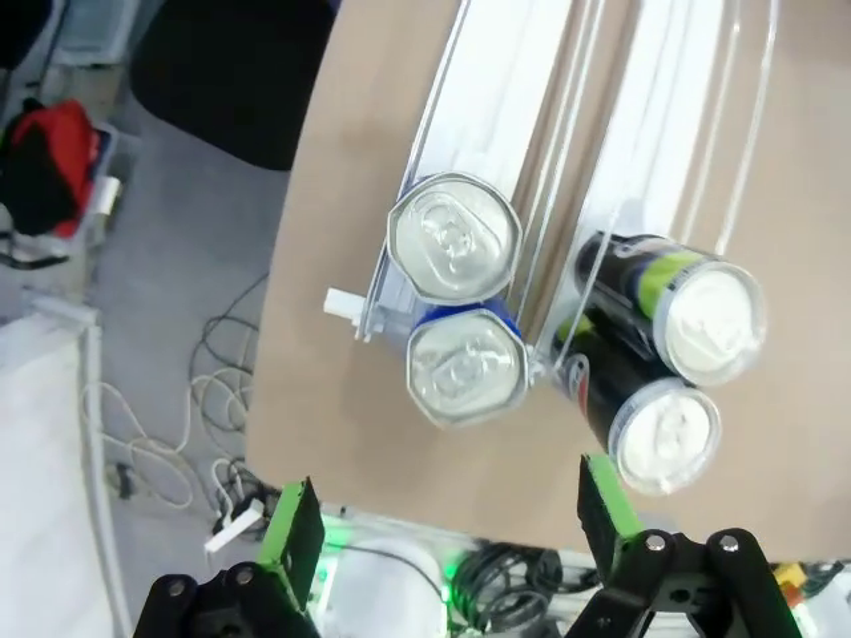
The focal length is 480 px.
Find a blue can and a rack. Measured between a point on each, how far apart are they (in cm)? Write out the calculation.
Blue can: pixel (468, 358), depth ≈ 19.3 cm
Rack: pixel (672, 113), depth ≈ 28.5 cm
Gap across the image ≈ 22.4 cm
Depth gap = 28.5 − 19.3 = 9.2 cm
Distance = √(gap across the image² + depth gap²) = √(22.4² + 9.2²) = 24.2 cm
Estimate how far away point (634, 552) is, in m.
0.090
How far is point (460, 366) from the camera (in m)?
0.194
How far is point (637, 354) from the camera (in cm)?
23.3
